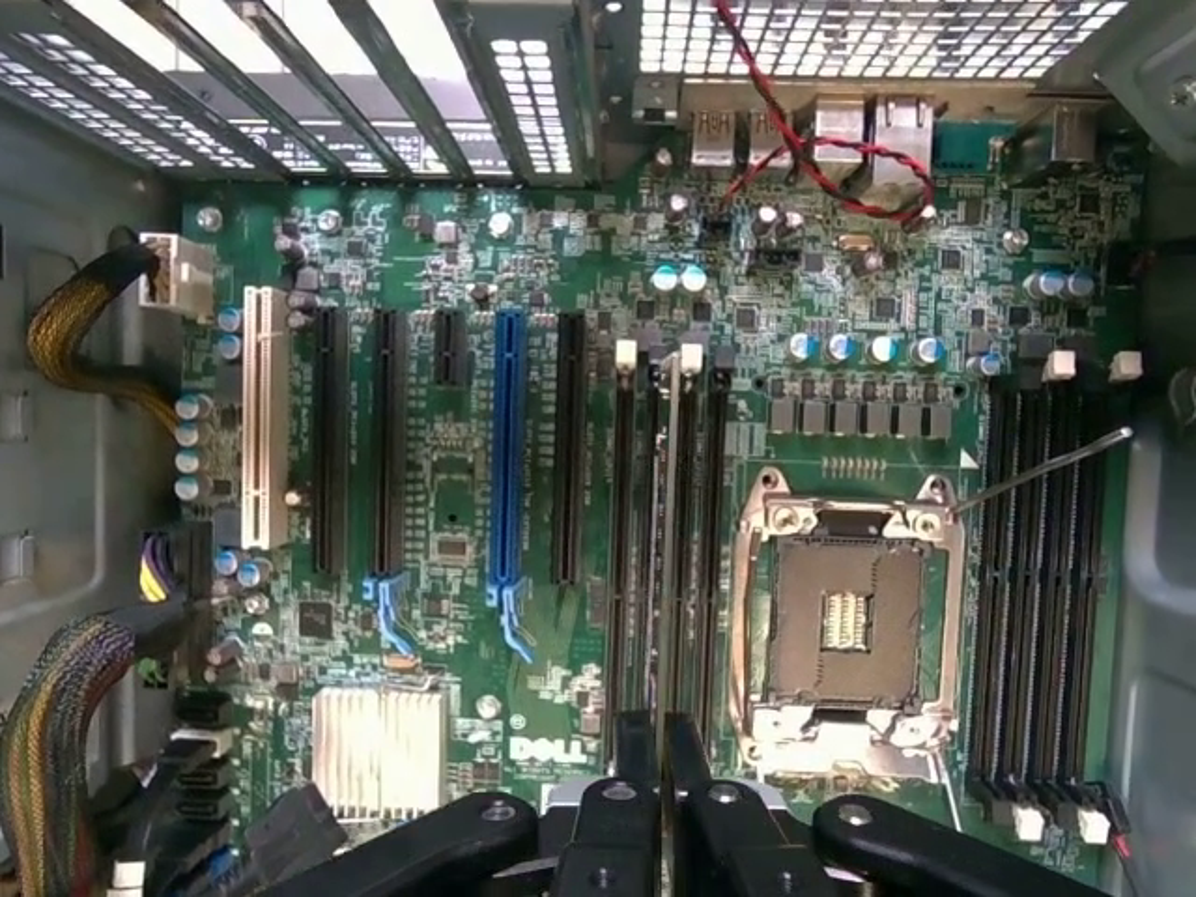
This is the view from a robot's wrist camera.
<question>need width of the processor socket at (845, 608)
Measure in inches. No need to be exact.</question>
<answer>Probably around 3 inches.</answer>
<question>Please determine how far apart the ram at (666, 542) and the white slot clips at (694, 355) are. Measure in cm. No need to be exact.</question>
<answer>roughly 6 centimetres</answer>
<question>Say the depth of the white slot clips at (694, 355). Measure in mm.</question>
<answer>Approximately 230 millimetres.</answer>
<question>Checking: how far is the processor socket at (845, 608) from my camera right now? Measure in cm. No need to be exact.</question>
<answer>25 centimetres.</answer>
